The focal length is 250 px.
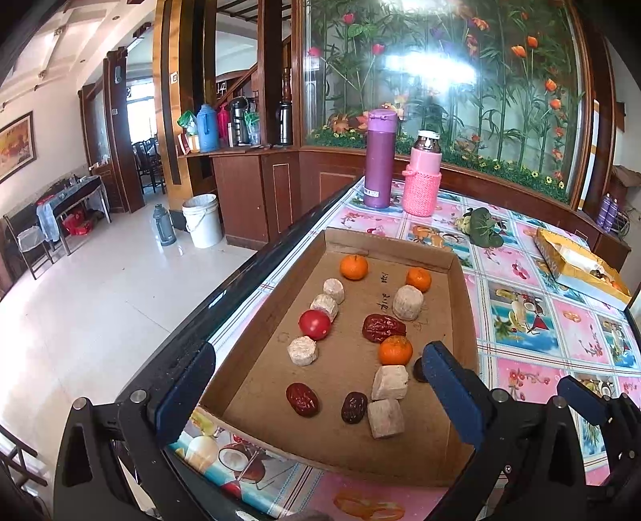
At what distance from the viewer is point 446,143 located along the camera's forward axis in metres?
1.124

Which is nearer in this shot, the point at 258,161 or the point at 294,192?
the point at 258,161

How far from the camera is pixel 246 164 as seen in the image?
55.07 inches

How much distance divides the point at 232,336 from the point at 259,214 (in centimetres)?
144.4

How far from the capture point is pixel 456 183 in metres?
1.141

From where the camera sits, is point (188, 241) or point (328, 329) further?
point (188, 241)

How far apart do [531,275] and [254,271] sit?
1.585ft

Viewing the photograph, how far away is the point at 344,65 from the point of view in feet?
3.468

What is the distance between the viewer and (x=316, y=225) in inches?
17.54

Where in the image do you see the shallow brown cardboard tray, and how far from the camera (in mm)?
[277, 305], 259 mm

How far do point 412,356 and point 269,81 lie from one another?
1.696m

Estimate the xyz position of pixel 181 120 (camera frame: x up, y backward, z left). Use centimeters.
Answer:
(111.1, -137.3, 102.5)

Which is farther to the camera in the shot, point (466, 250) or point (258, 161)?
point (258, 161)

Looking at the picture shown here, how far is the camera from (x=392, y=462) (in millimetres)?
142

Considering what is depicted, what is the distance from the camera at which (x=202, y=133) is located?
1385 millimetres

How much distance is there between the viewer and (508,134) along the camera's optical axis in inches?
36.32

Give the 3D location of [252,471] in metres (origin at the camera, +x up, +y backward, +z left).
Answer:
(-0.155, -0.136, 0.051)

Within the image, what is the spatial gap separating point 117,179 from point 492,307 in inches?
154.87
